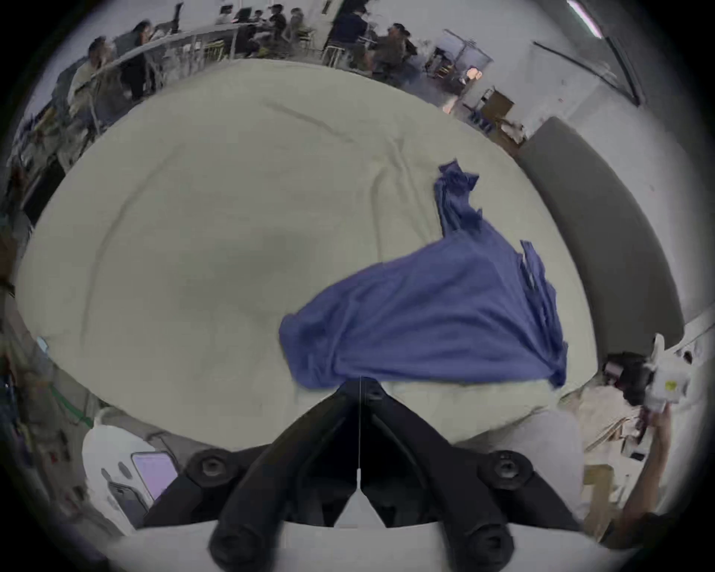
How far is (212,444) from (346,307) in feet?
0.700

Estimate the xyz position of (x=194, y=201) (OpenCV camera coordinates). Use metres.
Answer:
(-0.236, -0.123, 0.231)

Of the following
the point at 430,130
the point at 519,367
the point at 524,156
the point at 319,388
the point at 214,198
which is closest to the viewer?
the point at 319,388

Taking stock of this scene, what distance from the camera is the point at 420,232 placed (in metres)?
0.339

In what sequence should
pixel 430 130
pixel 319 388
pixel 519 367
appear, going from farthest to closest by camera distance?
pixel 430 130, pixel 519 367, pixel 319 388

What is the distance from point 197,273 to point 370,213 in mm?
257

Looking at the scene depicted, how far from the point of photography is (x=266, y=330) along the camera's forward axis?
0.206 meters

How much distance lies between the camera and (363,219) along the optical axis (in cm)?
30.8

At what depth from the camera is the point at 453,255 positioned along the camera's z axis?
0.330 metres

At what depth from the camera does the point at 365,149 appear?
396 millimetres

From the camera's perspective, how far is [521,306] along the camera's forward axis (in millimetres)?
357

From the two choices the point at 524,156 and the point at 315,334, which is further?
the point at 524,156

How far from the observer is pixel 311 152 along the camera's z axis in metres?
0.340

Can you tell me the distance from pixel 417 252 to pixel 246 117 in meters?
0.486

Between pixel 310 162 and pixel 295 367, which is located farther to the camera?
pixel 310 162

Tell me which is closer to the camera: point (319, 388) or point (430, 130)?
point (319, 388)

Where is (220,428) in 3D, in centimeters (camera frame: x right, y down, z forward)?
(-13.6, 14.1, 15.0)

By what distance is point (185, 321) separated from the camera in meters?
0.179

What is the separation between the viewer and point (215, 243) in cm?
22.2

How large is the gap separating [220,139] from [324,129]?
227mm

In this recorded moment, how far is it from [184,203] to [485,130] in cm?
605.7

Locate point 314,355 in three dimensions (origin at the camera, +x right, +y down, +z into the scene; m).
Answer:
(-0.045, 0.072, 0.209)

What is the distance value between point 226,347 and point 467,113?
690.5cm
